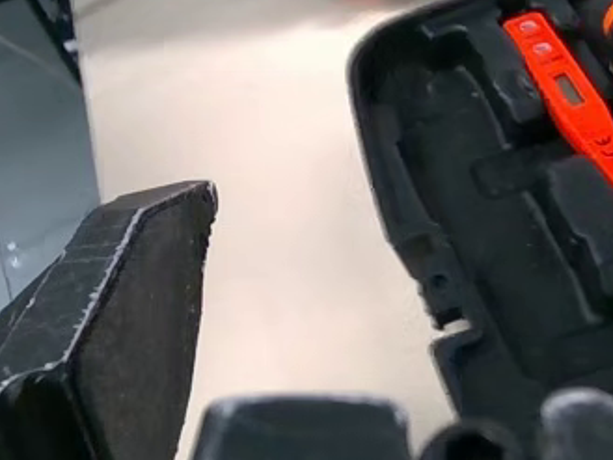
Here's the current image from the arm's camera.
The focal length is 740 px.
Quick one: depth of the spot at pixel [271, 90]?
31.4 cm
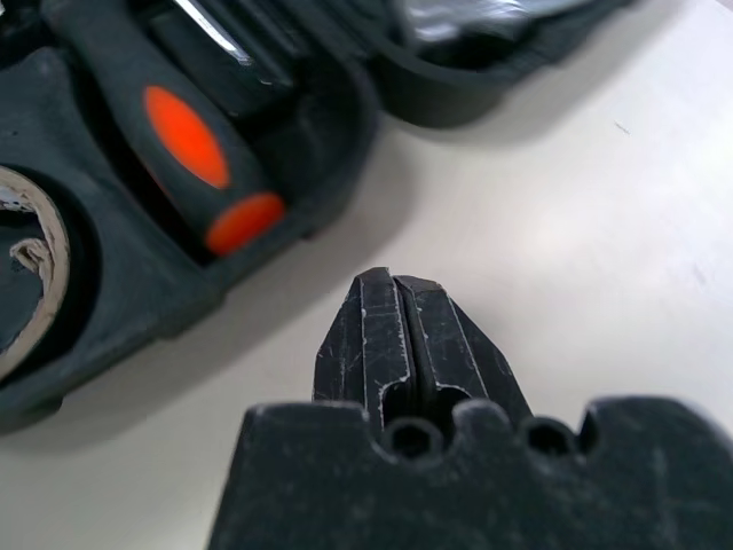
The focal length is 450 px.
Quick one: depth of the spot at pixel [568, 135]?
13.6 cm
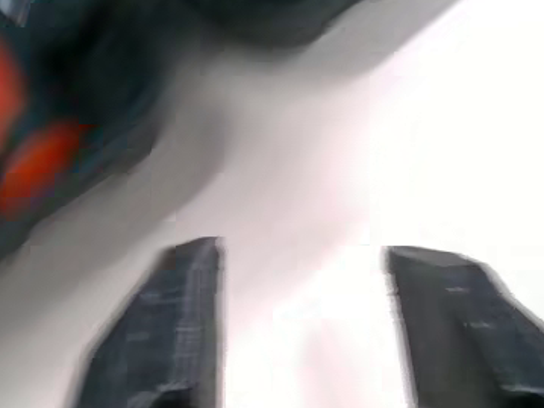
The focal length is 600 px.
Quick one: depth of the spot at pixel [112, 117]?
14.9 cm
